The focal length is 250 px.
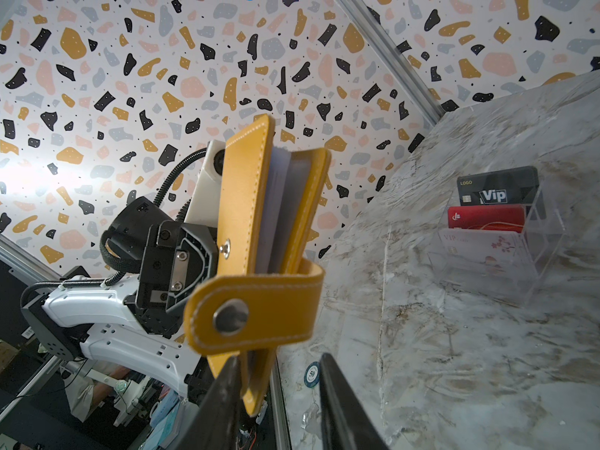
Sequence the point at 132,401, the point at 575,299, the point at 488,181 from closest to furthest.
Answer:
the point at 575,299 → the point at 488,181 → the point at 132,401

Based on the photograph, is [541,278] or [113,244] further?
[541,278]

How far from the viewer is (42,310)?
348 mm

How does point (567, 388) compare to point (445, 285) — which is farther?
point (445, 285)

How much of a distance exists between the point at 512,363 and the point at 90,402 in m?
1.654

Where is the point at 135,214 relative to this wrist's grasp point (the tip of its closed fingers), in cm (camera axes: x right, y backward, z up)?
(-16.4, -15.7, 6.0)

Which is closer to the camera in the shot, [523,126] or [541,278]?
[541,278]

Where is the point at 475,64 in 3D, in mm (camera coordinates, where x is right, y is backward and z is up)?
(373, -570, 322)

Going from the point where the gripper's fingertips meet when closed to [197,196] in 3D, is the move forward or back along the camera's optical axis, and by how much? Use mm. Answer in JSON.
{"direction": "forward", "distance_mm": 119}

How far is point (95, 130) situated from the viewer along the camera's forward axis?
60.9 centimetres

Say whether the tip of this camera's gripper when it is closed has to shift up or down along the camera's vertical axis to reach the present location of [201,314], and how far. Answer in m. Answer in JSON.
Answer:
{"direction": "up", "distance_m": 0.024}

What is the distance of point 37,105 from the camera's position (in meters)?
0.572

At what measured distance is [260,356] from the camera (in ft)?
0.327

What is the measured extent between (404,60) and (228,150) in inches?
28.90

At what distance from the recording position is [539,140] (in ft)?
1.345

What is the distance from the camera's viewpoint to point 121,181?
641 mm

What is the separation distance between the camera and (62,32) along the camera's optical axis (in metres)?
0.560

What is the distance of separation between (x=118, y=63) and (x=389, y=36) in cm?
69.3

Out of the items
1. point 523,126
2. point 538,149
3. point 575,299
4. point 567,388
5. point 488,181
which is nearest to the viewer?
point 567,388

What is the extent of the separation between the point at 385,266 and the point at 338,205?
1.012 ft

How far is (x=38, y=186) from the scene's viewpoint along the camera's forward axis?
59.6cm

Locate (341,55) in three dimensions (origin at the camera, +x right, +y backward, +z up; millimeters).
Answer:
(107, -684, 427)

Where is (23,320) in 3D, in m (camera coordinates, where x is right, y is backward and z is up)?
(-0.797, -0.664, -0.258)

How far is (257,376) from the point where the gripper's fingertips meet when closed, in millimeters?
12

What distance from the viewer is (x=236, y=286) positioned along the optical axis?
0.078m

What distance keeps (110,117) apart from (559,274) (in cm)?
87.8

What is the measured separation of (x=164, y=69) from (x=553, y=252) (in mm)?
805
